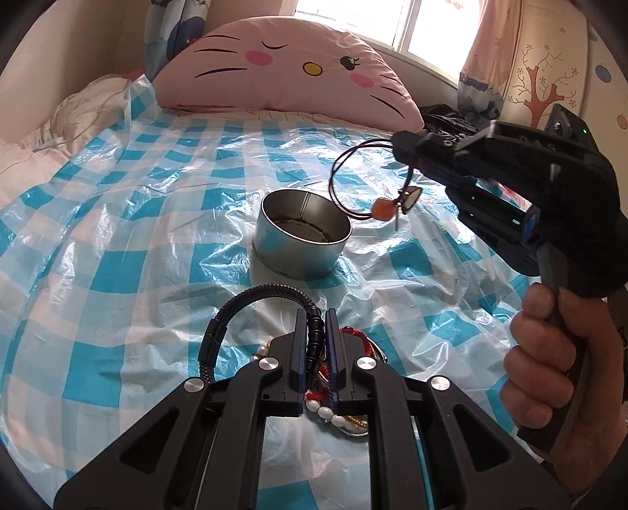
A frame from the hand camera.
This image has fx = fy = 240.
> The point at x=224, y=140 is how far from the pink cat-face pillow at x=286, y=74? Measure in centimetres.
Approx. 39.3 cm
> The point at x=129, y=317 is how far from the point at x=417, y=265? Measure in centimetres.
Approx. 31.7 cm
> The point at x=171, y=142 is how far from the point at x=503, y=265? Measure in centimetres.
Approx. 72.7 cm
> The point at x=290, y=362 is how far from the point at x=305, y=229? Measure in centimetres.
Approx. 22.6 cm
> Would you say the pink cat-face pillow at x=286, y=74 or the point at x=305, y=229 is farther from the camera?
The pink cat-face pillow at x=286, y=74
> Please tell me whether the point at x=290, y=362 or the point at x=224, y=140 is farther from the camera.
The point at x=224, y=140
